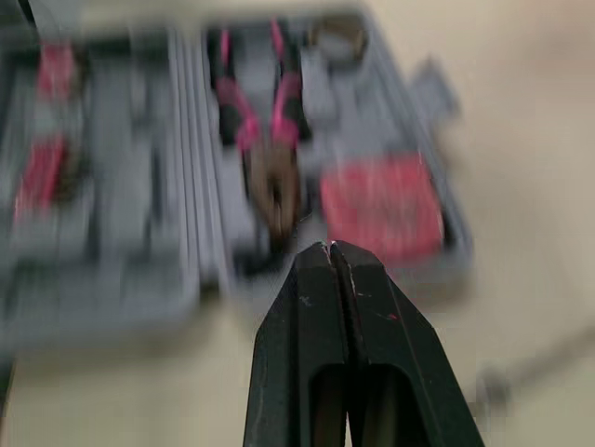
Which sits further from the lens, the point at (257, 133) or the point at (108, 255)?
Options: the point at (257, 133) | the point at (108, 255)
the point at (257, 133)
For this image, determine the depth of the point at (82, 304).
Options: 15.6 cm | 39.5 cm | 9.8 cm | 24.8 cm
15.6 cm
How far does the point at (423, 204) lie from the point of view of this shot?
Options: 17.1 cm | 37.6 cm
17.1 cm
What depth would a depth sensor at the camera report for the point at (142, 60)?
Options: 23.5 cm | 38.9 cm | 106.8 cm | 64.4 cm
23.5 cm
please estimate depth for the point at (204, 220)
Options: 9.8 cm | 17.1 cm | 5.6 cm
17.1 cm
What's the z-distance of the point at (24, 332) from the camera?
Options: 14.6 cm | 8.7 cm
14.6 cm
